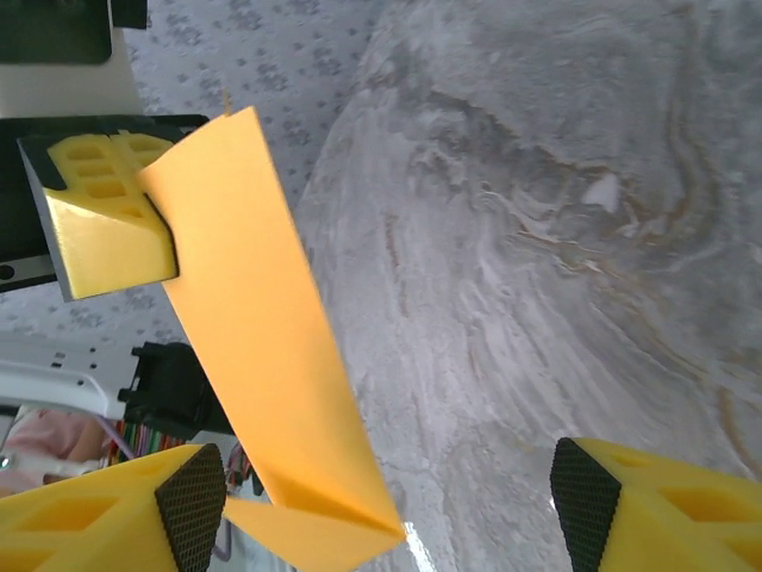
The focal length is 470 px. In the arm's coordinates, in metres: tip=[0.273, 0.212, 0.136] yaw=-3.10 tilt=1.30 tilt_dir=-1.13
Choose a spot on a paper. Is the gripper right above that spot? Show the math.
Paper: at (256, 346)
Spot straight below the gripper: (705, 522)
Error right in the image ≈ -0.027 m
Error up in the image ≈ 0.032 m
Image right, in the arm's axes = (cos(yaw), sin(yaw)) = (cos(-3.10), sin(-3.10)) = (-0.999, -0.042)
Image up, in the arm's axes = (-sin(yaw), cos(yaw)) = (0.042, -0.999)
Move = error right * image right + error up * image up = -0.027 * (-0.999, -0.042) + 0.032 * (0.042, -0.999) = (0.028, -0.031) m
New position = tip + move = (0.273, 0.212) + (0.028, -0.031) = (0.301, 0.181) m
Length of the move = sqrt(0.028^2 + (-0.031)^2) = 0.042 m
Lined up (within 0.02 m)? 0.042 >= 0.02, so no
